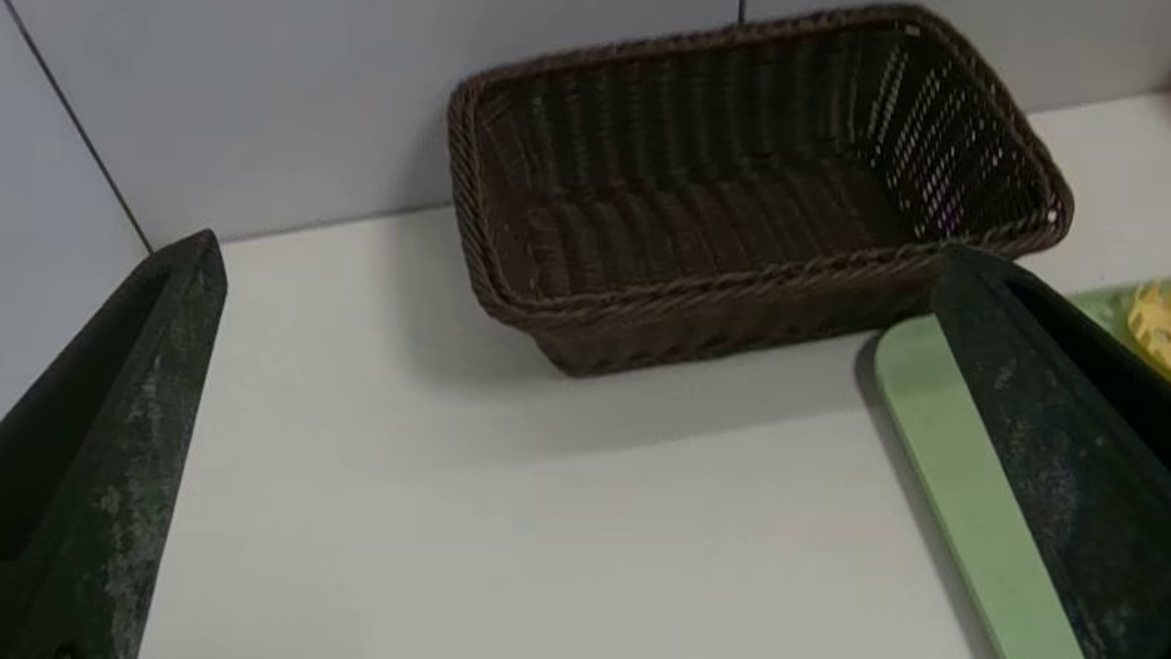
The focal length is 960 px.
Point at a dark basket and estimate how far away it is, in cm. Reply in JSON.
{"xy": [748, 180], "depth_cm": 61.5}
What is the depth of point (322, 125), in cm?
59.3
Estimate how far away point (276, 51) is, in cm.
55.1
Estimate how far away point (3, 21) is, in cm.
50.7
